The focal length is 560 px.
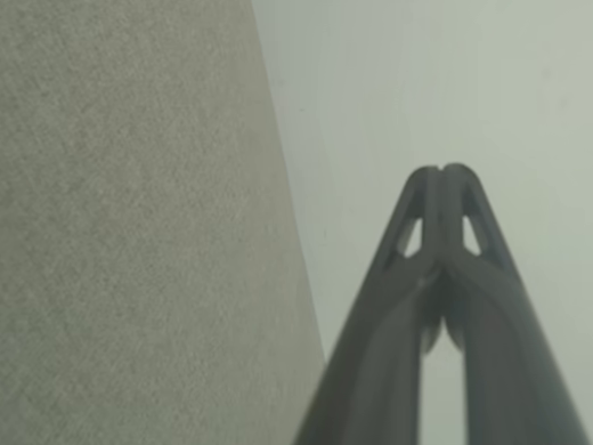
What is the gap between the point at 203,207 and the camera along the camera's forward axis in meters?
0.307

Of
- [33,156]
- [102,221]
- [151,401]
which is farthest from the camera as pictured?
[151,401]

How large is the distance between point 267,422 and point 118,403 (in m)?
0.177

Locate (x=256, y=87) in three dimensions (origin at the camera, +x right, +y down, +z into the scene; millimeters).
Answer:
(-26, -85, 363)

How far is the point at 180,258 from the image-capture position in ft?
0.949

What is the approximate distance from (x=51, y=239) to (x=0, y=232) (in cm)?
2.0

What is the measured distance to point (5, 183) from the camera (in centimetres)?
19.2

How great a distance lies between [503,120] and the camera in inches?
25.32

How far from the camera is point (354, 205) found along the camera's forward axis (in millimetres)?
798

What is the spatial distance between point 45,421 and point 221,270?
0.126m

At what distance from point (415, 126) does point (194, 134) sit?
1.443 feet

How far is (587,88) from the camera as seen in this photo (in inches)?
22.95

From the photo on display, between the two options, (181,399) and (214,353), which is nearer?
(181,399)

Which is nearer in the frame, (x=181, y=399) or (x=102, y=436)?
(x=102, y=436)

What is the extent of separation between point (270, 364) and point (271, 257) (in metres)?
0.074

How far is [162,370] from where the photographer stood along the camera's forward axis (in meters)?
0.283

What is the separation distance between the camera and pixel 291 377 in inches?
17.89

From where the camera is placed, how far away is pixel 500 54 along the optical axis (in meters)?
0.586

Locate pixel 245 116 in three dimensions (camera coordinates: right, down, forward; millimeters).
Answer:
(-30, -63, 349)

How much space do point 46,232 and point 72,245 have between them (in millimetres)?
14

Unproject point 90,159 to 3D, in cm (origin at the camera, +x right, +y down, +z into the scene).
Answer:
(-7.2, -2.4, 22.5)

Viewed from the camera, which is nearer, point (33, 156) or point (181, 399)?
point (33, 156)

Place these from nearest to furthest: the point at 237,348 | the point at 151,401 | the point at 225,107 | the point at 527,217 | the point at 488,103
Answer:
the point at 151,401 < the point at 225,107 < the point at 237,348 < the point at 488,103 < the point at 527,217
